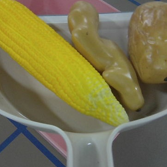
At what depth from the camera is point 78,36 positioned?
0.178 m

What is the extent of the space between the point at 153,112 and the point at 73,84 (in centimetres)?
6.8

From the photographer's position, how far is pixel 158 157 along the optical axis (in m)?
0.368

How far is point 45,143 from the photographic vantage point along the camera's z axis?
0.364 metres

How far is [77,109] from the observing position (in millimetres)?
164

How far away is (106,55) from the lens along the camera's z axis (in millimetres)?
175

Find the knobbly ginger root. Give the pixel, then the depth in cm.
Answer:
[108,59], 17.5 cm

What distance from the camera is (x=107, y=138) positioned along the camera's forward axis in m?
0.128

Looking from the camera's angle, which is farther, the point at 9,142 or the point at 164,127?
the point at 164,127

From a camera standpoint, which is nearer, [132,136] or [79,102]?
[79,102]

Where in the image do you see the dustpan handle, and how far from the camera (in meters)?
[90,165], 0.125 meters

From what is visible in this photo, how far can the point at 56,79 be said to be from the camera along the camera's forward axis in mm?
166

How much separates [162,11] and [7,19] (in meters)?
0.126

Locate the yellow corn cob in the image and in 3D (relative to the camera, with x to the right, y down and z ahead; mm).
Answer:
(51,61), at (-25, -17, 168)

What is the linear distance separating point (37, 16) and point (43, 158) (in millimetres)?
246

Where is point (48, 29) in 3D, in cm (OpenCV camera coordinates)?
(-3.0, -4.5, 18.2)

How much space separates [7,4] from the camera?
0.610 ft

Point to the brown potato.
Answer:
[157, 42]

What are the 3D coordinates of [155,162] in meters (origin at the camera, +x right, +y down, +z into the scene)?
(0.120, 0.134, 0.363)

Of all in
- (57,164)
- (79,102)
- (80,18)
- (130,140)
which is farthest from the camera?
(130,140)
